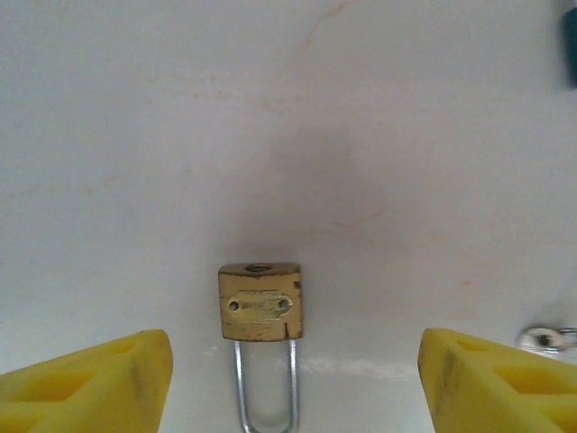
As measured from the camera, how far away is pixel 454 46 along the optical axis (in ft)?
0.389

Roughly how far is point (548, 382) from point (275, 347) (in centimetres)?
9.3

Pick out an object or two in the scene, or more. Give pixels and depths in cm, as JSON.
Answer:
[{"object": "brass padlock", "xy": [261, 302], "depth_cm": 12.5}]

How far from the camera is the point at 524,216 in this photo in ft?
0.412

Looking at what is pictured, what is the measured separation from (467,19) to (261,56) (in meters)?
0.070

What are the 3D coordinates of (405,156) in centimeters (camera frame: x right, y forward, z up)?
(4.1, 12.5, 2.1)

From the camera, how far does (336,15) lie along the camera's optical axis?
0.120 metres

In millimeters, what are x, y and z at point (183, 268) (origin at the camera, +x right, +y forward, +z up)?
(-41, 137, -20)

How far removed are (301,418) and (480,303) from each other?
8.4 centimetres

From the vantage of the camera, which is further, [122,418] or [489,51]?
[489,51]

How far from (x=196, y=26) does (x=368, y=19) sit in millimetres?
59

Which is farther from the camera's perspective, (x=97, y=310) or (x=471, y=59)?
(x=97, y=310)

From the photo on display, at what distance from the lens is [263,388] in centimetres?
14.2

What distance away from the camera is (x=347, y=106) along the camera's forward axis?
0.407ft

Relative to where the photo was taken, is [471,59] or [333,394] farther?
[333,394]

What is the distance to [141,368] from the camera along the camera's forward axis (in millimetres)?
78

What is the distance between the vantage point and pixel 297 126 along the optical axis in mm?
126

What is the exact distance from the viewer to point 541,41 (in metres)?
0.117
